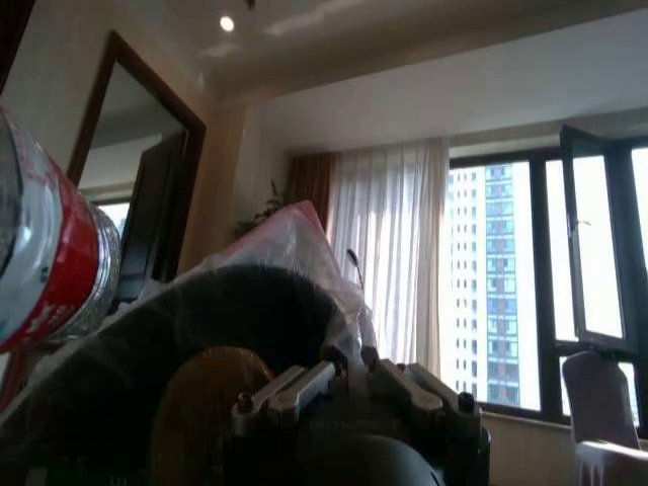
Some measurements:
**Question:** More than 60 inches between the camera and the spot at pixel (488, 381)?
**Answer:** Yes.

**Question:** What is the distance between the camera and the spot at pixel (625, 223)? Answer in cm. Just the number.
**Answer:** 263.4

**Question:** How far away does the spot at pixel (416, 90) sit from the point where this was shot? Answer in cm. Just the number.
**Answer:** 265.5

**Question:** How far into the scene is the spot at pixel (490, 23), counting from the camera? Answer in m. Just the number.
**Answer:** 2.239

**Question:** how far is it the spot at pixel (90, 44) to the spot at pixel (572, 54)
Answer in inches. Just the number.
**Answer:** 125.7

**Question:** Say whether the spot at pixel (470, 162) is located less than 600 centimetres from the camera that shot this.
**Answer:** Yes.

